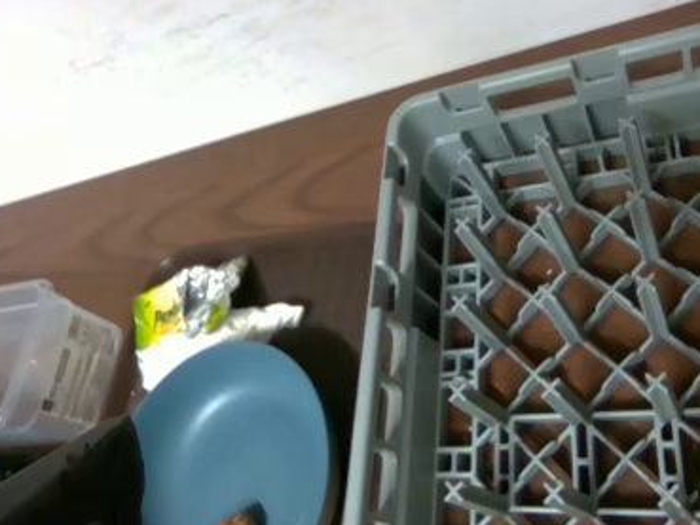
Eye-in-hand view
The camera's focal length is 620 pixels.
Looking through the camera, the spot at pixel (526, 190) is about 17.9 inches away.
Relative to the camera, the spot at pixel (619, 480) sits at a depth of 13.6 inches.
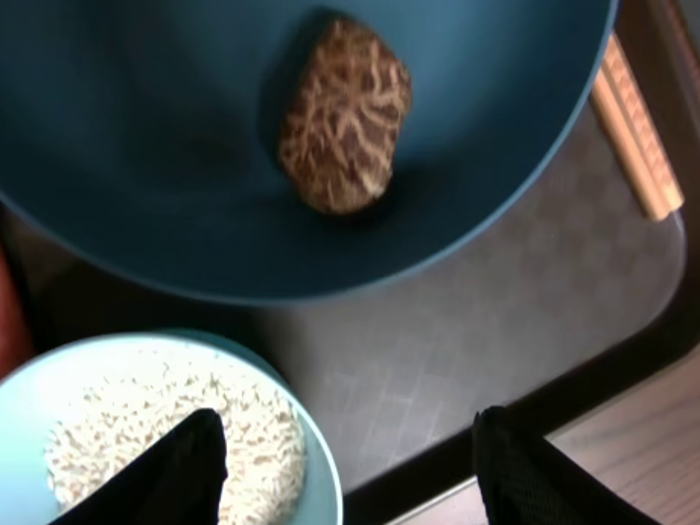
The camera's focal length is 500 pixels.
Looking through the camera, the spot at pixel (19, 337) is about 6.8 inches away.
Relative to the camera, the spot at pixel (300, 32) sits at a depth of 6.9 inches.
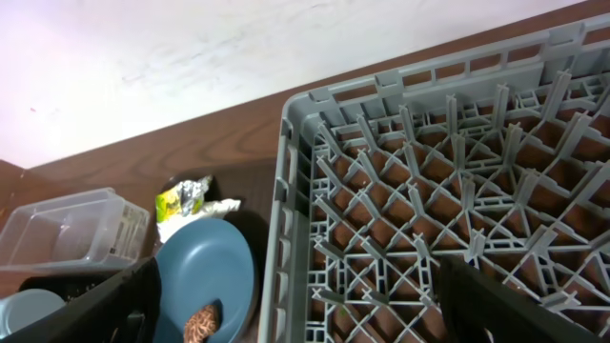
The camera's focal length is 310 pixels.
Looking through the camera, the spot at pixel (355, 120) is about 18.9 inches away.
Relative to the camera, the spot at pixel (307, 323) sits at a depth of 15.0 inches.
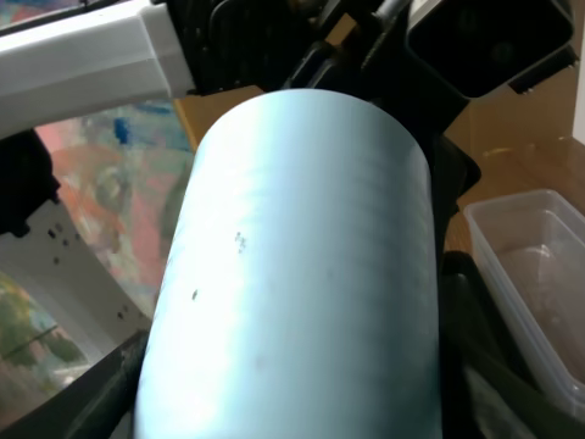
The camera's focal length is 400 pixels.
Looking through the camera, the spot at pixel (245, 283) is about 3.0 inches away.
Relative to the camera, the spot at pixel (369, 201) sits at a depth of 3.5 inches.
